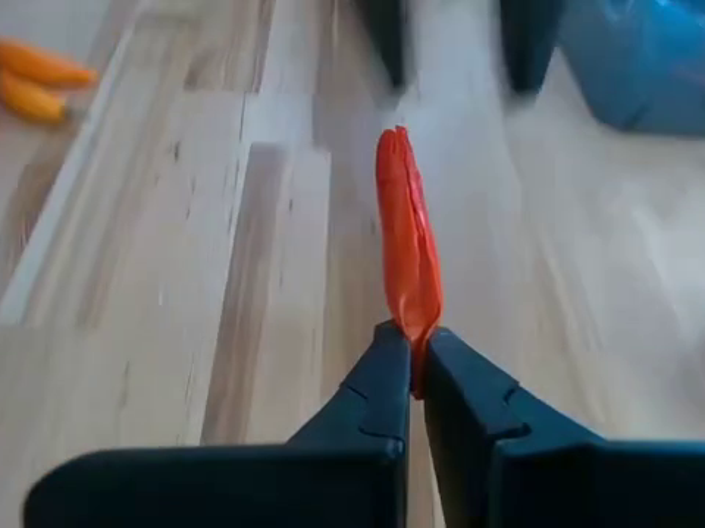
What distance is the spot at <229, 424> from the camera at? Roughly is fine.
7 inches from the camera.
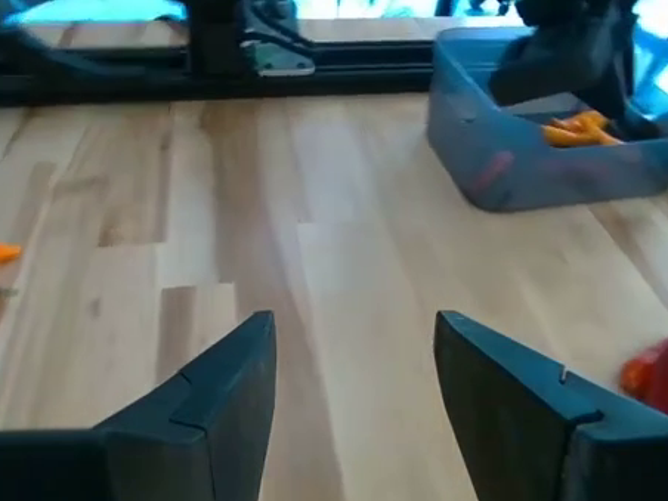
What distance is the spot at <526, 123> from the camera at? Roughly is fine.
12 inches from the camera.
